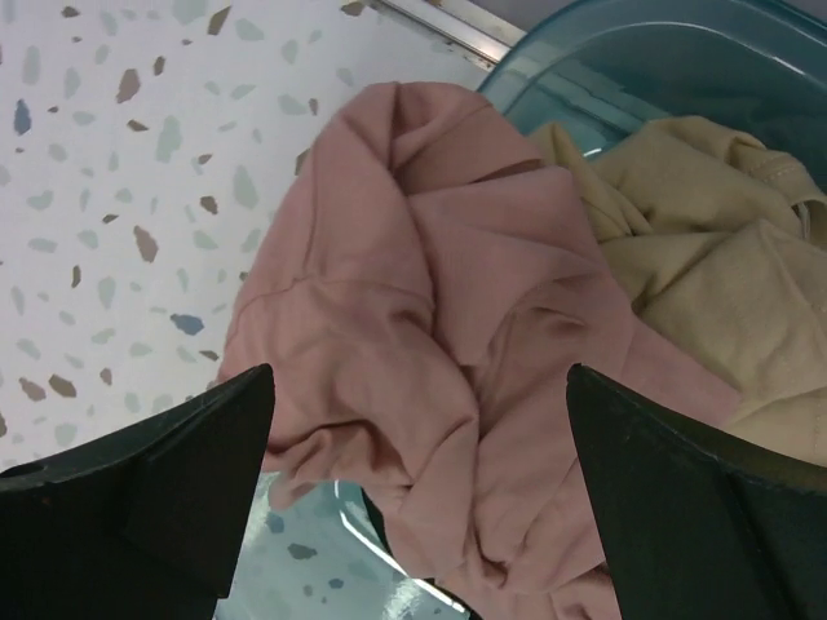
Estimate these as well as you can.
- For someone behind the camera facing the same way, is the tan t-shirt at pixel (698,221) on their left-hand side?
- No
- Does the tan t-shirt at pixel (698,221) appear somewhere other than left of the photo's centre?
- Yes
